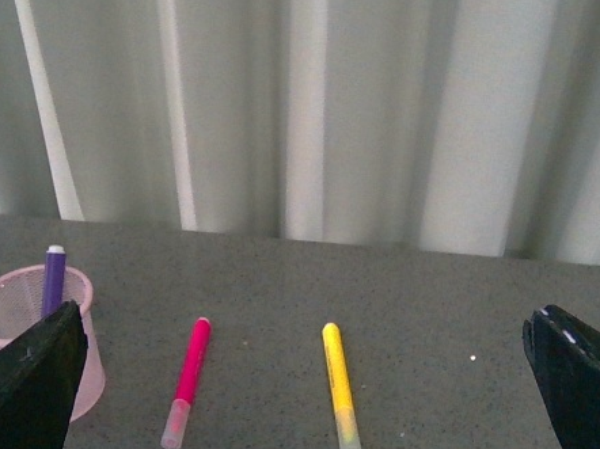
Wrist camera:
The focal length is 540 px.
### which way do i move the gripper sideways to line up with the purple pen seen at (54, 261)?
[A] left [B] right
A

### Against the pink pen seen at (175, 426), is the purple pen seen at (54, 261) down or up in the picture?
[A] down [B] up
B

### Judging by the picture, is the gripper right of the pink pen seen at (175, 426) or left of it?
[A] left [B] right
B

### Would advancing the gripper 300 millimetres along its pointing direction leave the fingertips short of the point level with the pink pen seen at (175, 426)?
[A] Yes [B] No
B

